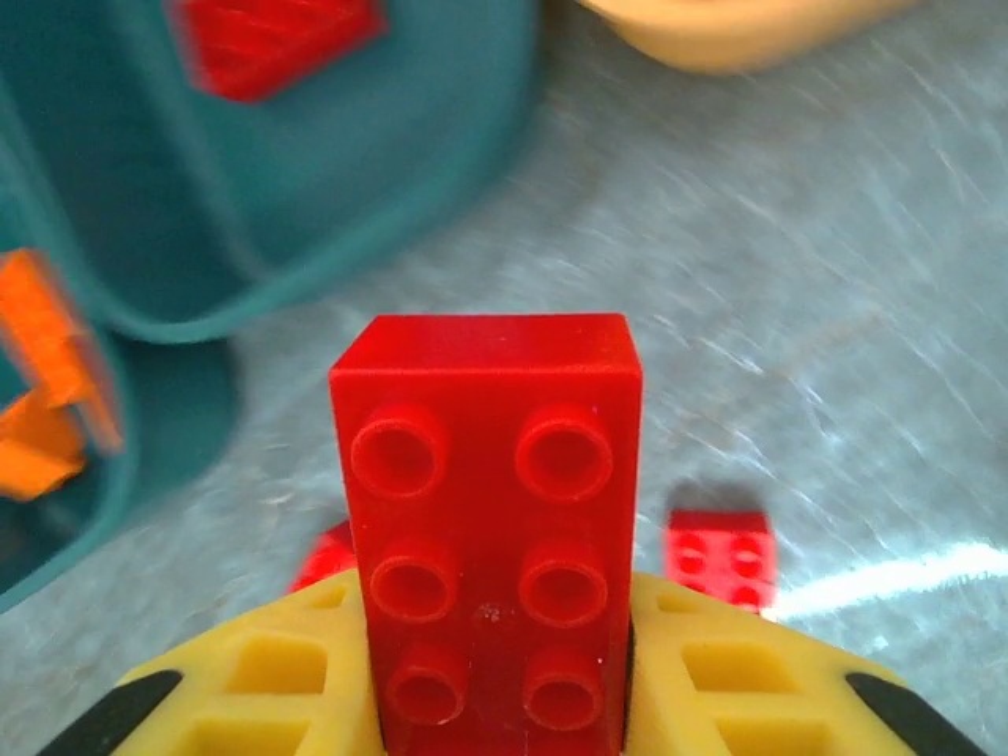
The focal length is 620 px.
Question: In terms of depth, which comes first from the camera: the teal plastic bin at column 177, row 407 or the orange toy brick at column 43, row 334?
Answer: teal plastic bin

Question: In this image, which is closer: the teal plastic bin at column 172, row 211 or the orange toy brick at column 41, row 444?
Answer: teal plastic bin

